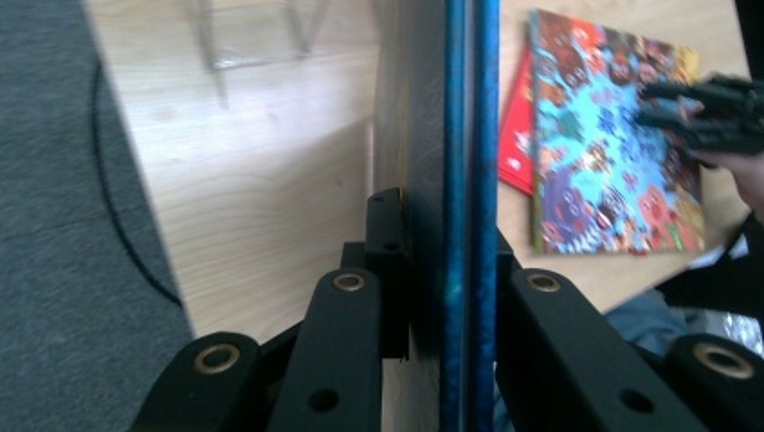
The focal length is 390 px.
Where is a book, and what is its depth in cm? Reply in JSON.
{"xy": [617, 180], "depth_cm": 44.2}
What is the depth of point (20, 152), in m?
0.786
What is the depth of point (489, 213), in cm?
6.4
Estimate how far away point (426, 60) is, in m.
0.080
